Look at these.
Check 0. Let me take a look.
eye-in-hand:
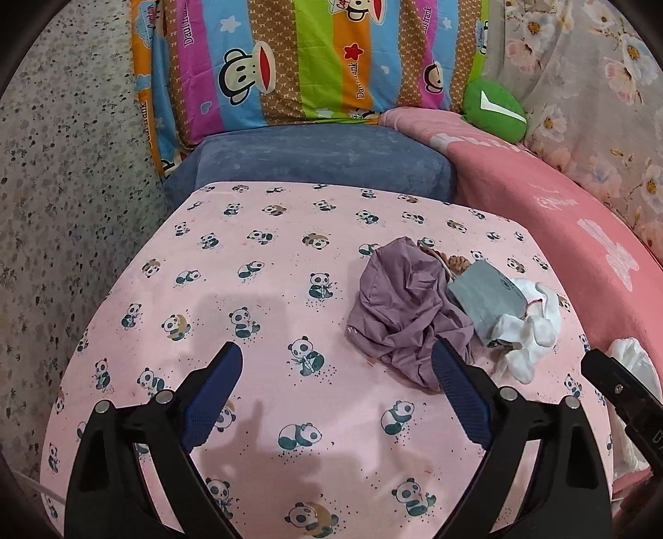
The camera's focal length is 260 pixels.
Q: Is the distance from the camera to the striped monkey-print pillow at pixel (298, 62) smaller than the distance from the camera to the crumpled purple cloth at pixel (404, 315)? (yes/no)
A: no
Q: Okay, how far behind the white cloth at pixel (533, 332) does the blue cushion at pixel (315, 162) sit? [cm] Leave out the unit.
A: 36.6
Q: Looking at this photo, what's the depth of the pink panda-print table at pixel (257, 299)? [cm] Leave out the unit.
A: 25.2
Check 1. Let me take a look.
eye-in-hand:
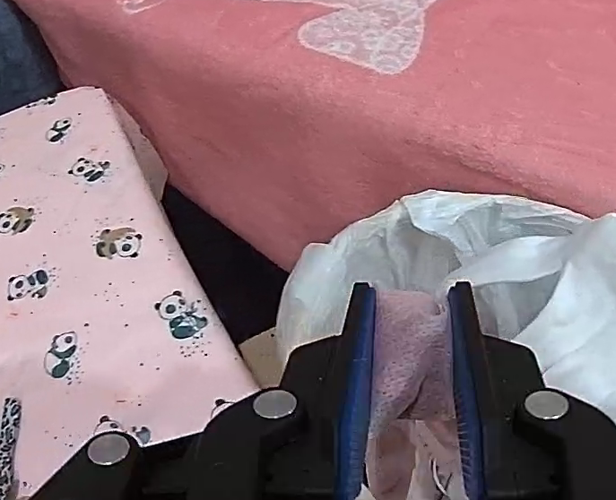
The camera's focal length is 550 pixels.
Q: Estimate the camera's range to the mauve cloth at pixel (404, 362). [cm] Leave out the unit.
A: 12.7
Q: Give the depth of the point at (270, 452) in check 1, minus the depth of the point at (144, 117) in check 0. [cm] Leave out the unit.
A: -37.5
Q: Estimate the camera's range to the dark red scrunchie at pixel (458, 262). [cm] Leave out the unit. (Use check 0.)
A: 29.2
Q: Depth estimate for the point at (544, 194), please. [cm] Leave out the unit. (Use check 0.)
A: 45.1
